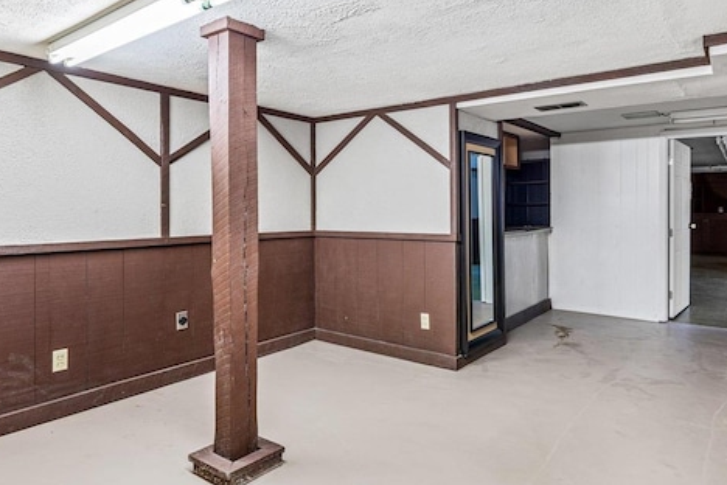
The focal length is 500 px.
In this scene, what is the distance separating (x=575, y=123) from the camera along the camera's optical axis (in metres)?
5.29

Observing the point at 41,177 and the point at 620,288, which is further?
the point at 620,288

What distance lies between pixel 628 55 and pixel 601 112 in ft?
6.41

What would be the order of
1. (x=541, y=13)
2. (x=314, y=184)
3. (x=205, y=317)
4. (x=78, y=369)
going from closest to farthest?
(x=541, y=13) < (x=78, y=369) < (x=205, y=317) < (x=314, y=184)

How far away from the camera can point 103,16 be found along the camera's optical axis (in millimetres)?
2426

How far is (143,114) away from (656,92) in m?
3.60

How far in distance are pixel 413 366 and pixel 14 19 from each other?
3360 mm

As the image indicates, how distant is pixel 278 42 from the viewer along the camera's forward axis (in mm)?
2726

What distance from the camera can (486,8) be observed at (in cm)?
220

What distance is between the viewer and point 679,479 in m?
2.27

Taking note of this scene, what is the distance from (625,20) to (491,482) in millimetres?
2280

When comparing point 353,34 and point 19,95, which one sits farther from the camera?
point 19,95

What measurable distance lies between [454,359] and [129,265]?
97.7 inches

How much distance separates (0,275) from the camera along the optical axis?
3038 millimetres

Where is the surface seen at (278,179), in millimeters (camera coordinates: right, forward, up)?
(-760, 4650, 581)

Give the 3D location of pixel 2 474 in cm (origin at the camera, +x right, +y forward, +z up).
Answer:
(-172, 260, -111)

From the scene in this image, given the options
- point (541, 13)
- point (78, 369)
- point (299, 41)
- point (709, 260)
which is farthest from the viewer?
point (709, 260)

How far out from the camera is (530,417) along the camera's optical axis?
302 centimetres

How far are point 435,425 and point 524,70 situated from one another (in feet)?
7.56

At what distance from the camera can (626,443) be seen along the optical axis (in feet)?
8.65

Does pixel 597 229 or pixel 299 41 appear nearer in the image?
pixel 299 41

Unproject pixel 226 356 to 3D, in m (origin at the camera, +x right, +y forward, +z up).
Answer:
(-0.65, 2.49, -0.54)

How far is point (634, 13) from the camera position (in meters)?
2.20
